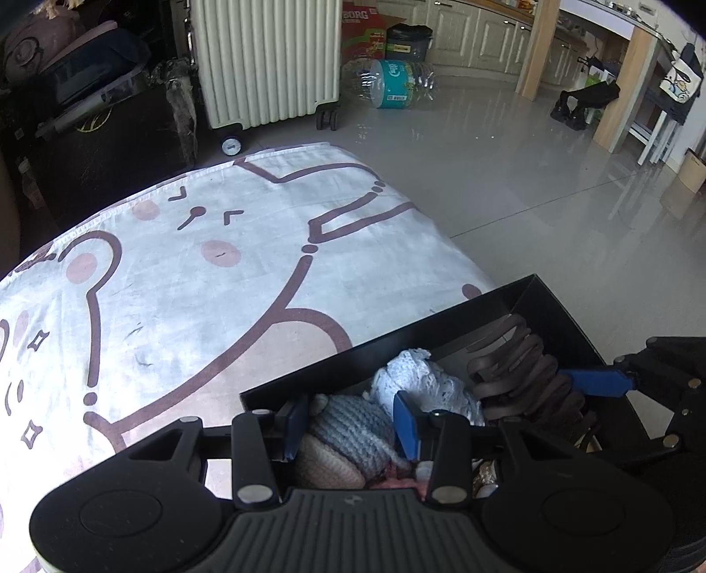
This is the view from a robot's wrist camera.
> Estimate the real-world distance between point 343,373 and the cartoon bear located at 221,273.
About 16.3 cm.
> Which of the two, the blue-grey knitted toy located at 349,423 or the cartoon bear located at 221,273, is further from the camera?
The more distant is the cartoon bear.
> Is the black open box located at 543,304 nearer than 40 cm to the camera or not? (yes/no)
yes
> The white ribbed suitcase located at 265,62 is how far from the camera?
The camera is 56.2 cm from the white ribbed suitcase located at 265,62.
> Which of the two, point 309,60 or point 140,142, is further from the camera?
That would be point 309,60.
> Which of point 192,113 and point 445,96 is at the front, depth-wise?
Point 192,113 is in front.
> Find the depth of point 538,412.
Point 538,412 sits about 16.1 cm away.
